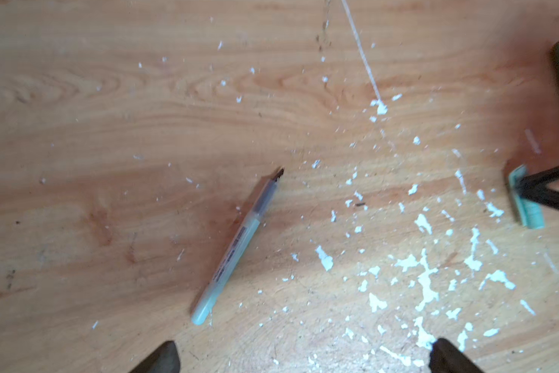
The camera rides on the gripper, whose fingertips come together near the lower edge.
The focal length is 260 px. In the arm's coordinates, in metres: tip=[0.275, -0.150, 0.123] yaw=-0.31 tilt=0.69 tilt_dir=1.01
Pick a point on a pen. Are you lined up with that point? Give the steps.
Pen: at (252, 221)
Going straight down, the gripper lands at: (272, 307)
Gap right in the picture ≈ -0.018 m
Gap up in the picture ≈ 0.059 m
Picture right, in the arm's axes = (cos(yaw), sin(yaw)) = (cos(-0.31), sin(-0.31)) = (0.952, -0.305)
Picture up, in the arm's axes = (-sin(yaw), cos(yaw)) = (0.305, 0.952)
Move = gap right × picture right + gap up × picture up = -0.018 × (0.952, -0.305) + 0.059 × (0.305, 0.952) = (0.001, 0.062) m
Target = tip + move = (0.275, -0.150) + (0.001, 0.062) = (0.276, -0.088) m
Length of the move = √(0.001² + 0.062²) = 0.062 m
Lined up (within 0.02 m)? 0.062 ≥ 0.02, so no
